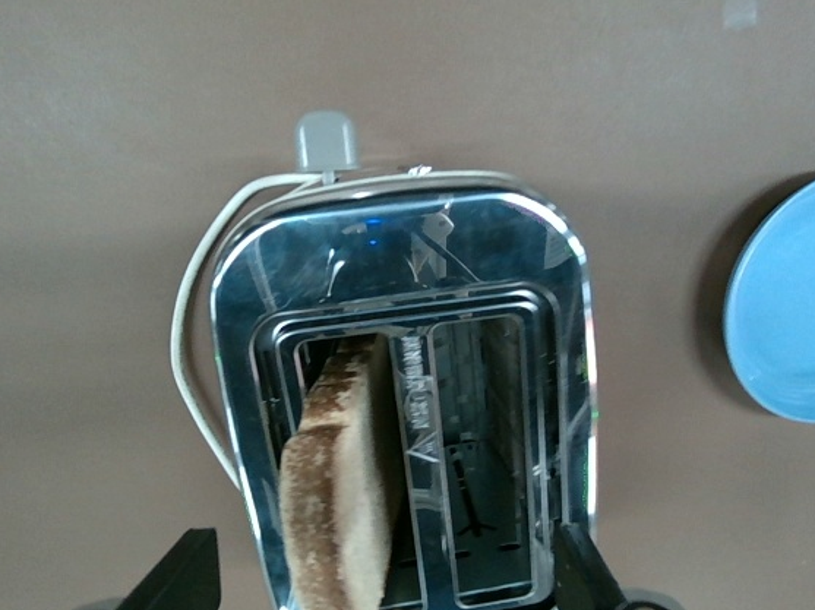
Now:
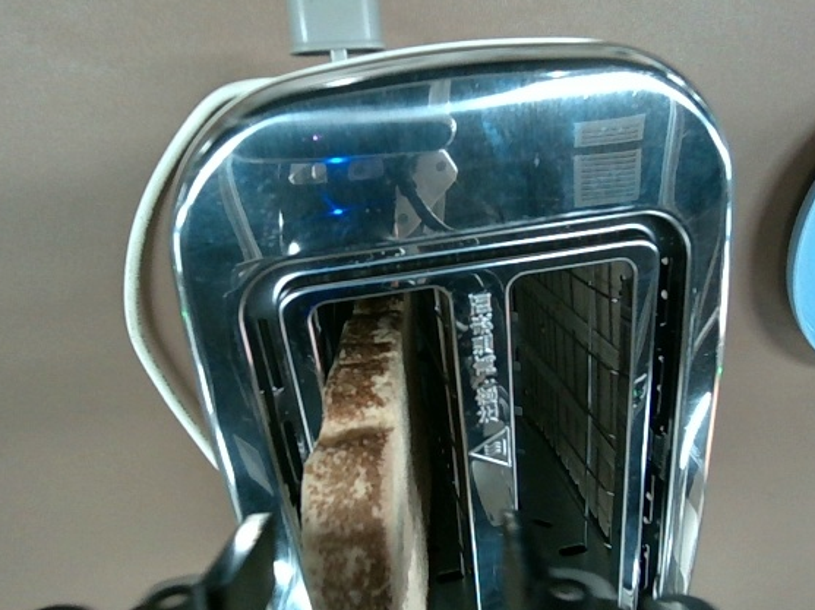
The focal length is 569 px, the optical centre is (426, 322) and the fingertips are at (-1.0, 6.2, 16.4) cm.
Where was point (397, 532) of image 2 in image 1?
[344, 491]
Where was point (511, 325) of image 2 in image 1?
[435, 359]
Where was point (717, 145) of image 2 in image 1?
[570, 241]
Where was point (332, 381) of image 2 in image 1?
[311, 395]
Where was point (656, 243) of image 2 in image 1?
[535, 304]
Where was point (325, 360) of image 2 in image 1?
[309, 381]
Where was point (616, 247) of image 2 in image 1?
[506, 307]
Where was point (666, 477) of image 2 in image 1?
[560, 481]
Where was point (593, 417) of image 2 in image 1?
[515, 435]
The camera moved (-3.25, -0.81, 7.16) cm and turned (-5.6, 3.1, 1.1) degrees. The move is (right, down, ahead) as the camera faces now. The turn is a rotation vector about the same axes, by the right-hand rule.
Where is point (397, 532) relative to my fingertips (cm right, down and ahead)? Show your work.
Same point in image 1: (344, 491)
Lens distortion: small
With the camera's turn undone = (344, 491) rotated by (5.6, -3.1, -1.1) degrees = (317, 435)
Disparity in y = 435 - 532 = -97 px
Pixels from centre = 435 - 322 = 113 px
Depth = (focal length * move down - pixels from centre * move ahead) / disparity = (569 * (-0.81) - 113 * 7.16) / (-97) = (-460.89 - 809.08) / (-97) = -1269.97 / (-97) = 13.1 cm
Right of the camera = (x - centre x) * depth / focal length = (397 - 426) * 13.1 / 569 = -0.7 cm
Down from the camera = (y - centre y) * depth / focal length = (532 - 322) * 13.1 / 569 = 4.8 cm
Offset = (right, down, depth) - fingertips = (-0.7, 4.8, 13.1) - (-1.0, 6.2, 16.4) = (0.3, -1.4, -3.3) cm
Would the fingertips close on that exact spot? maybe
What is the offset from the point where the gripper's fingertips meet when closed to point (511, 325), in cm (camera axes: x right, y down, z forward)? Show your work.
Same point in image 1: (435, 359)
Lens distortion: small
With the camera's turn undone = (435, 359) rotated by (5.6, -3.1, -1.1) degrees = (404, 303)
Disparity in x = 404 - 511 = -107 px
Pixels from centre = 404 - 426 = -22 px
Depth = (focal length * move right - pixels from centre * move ahead) / disparity = (569 * (-3.25) - (-22) * 7.16) / (-107) = (-1849.25 - (-157.52)) / (-107) = -1691.73 / (-107) = 15.8 cm
Right of the camera = (x - centre x) * depth / focal length = (511 - 426) * 15.8 / 569 = 2.4 cm
Down from the camera = (y - centre y) * depth / focal length = (325 - 322) * 15.8 / 569 = 0.1 cm
Offset = (right, down, depth) - fingertips = (2.4, 0.1, 15.8) - (-1.0, 6.2, 16.4) = (3.4, -6.1, -0.6) cm
Would the fingertips close on that exact spot? no
